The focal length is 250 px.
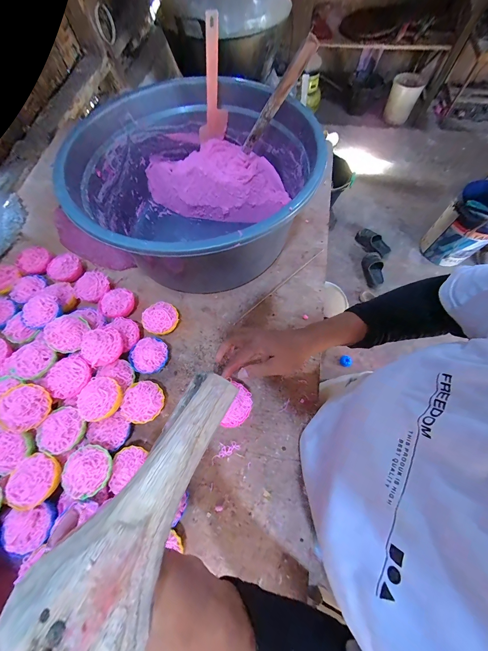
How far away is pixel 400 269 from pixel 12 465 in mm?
1705

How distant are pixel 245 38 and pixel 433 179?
1.588 metres

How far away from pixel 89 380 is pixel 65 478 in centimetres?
12.6

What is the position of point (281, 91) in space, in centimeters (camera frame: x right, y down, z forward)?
(5.9, -37.1, 39.2)

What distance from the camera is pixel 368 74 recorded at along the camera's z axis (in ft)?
5.304

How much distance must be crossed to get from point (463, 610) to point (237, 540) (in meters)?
0.259

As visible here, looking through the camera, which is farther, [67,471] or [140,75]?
[140,75]

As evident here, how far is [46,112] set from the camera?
0.714m

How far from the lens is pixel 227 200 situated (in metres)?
0.491

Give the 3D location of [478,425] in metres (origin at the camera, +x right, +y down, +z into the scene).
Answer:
(0.170, 0.072, 0.179)

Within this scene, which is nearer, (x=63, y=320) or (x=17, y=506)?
(x=17, y=506)

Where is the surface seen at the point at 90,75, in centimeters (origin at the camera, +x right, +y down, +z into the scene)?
(-48.9, -79.5, 78.7)

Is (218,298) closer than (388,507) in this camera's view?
No

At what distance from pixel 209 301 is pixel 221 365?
0.127 meters

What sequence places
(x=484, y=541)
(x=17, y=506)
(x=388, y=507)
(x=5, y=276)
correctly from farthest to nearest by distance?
(x=5, y=276) → (x=17, y=506) → (x=388, y=507) → (x=484, y=541)

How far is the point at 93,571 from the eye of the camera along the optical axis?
0.395ft

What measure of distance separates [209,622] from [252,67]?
1.253 meters

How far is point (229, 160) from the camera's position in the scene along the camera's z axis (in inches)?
19.22

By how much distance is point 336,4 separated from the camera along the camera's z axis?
1.256 m

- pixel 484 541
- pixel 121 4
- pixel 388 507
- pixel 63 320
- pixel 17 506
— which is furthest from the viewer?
pixel 121 4

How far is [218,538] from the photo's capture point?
33.1 centimetres

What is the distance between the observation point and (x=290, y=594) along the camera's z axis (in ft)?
1.001

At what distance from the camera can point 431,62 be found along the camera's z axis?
60.01 inches
